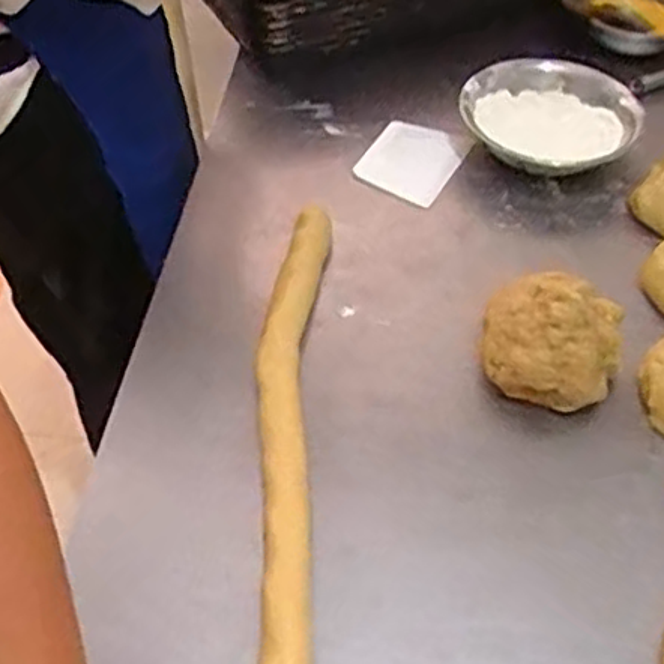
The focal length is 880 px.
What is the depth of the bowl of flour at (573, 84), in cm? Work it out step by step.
Opposite edges: (457, 101), (642, 131)
Physical span ≈ 20.2 cm
Span in pixels = √((642 - 457)² + (131 - 101)²) = 187 px
Depth = focal length · physical span / span in pixels = 880 · 20.2 / 187 = 95.1 cm
